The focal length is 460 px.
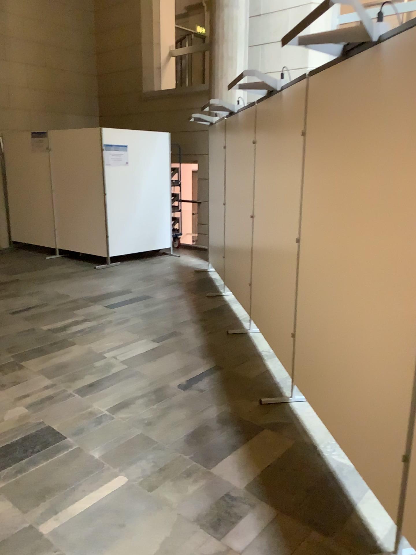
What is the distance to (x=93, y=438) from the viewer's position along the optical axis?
254cm

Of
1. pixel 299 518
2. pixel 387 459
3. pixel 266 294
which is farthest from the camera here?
pixel 266 294

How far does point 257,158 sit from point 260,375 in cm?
168

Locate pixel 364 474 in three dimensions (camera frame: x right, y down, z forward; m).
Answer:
(0.68, 0.87, 2.02)

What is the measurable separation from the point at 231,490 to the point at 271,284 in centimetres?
158

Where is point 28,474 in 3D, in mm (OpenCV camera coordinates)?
(-883, 972, 2252)

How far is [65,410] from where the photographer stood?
2.82 metres

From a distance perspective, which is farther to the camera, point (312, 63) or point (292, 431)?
point (292, 431)

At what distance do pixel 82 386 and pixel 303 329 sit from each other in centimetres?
154

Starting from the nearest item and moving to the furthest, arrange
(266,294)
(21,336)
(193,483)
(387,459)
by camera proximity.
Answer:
(387,459) → (193,483) → (266,294) → (21,336)

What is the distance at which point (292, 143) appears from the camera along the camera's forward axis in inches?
110

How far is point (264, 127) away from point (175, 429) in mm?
2224

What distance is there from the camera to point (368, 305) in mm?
1913

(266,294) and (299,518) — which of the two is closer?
(299,518)

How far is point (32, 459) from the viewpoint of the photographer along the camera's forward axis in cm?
236

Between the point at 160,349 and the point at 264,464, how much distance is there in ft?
5.34

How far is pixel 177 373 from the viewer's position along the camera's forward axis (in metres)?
3.34

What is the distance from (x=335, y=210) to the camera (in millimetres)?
2201

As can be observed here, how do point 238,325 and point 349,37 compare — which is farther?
point 238,325

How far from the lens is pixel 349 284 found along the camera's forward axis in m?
2.09

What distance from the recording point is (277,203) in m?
3.15

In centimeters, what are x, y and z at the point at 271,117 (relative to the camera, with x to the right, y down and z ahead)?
(44, -112, 324)

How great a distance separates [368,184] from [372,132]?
0.20 metres
